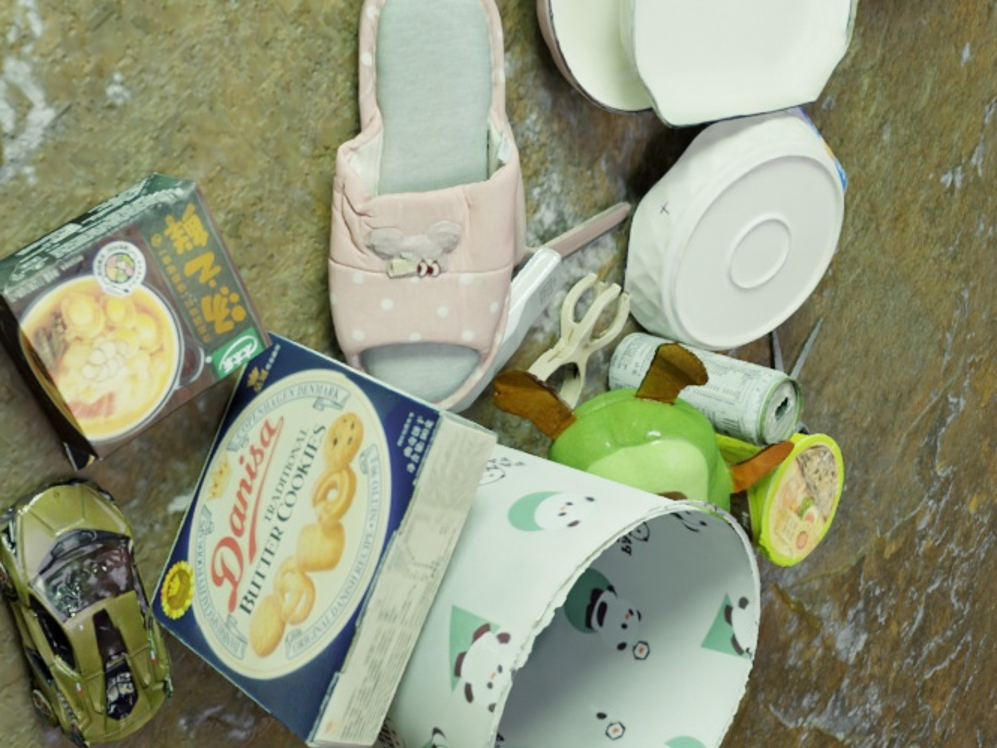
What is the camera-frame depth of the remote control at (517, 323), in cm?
92.7
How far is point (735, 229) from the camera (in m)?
1.050
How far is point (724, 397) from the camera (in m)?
1.012
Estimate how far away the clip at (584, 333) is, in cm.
100.3
